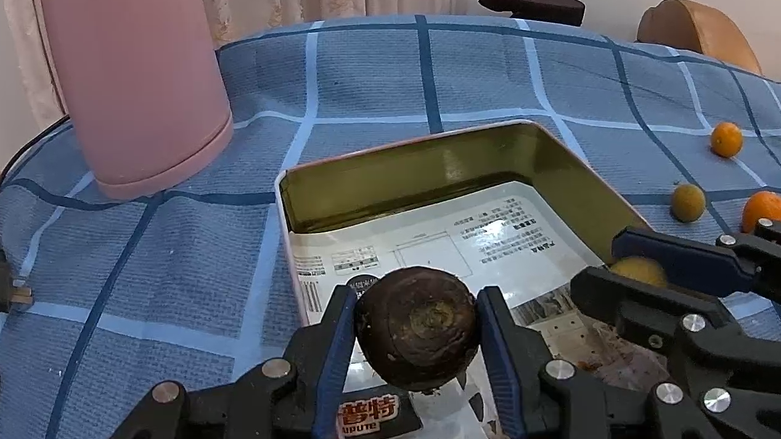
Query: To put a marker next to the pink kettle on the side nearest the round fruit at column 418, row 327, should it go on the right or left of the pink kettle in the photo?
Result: right
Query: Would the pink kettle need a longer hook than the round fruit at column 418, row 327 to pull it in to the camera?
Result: yes
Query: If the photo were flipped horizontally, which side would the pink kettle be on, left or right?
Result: right
